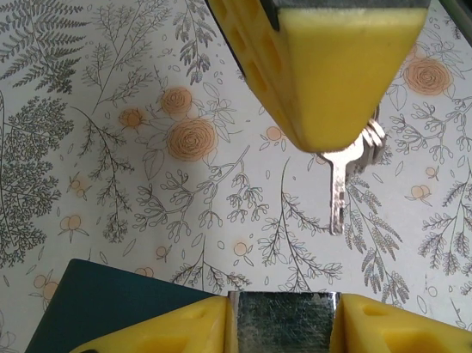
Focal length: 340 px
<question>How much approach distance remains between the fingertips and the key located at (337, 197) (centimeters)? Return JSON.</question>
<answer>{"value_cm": 1.5}</answer>
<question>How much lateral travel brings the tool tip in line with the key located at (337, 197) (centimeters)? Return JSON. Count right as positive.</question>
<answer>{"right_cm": 1.5}</answer>
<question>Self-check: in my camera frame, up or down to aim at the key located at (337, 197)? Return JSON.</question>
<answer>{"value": "up"}</answer>
